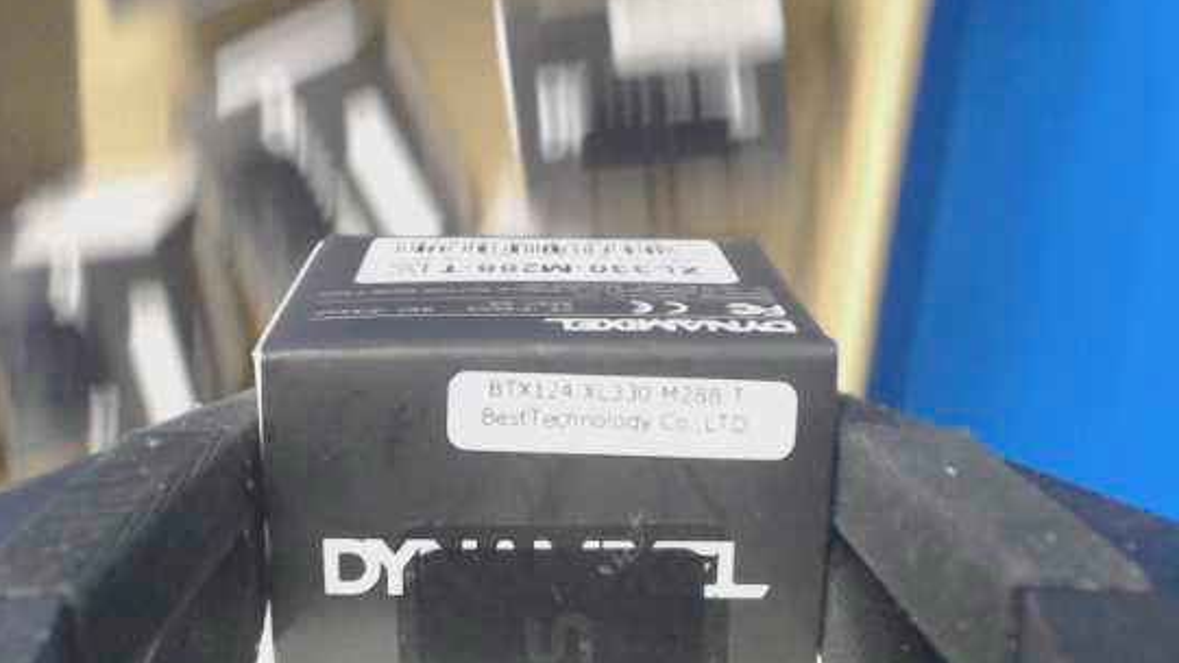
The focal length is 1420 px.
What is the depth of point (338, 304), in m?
0.142
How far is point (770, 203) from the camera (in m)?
0.358
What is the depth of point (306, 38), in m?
0.305
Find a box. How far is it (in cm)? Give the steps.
Location: (548, 450)
Endpoints: (267, 496), (827, 501)
Size in the image = sqrt((827 - 267)**2 + (501 - 496)**2) = 560 px
Actual size ~ 5.2 cm
Depth = focal length * actual size / size in the image = 1420 * 5.2 / 560 = 13.2 cm
